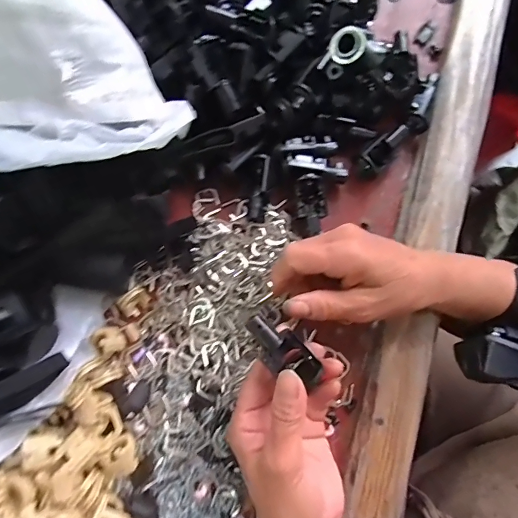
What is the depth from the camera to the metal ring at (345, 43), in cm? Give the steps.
Opposite edges: (347, 26), (347, 64)
Real size across the view ≈ 3.0 cm
Size in the image = 64 - 26 = 38 px
Focal length ≈ 400 px
Distance = focal length × real size / size in the image = 400 × 3.0 / 38 = 31.6 cm
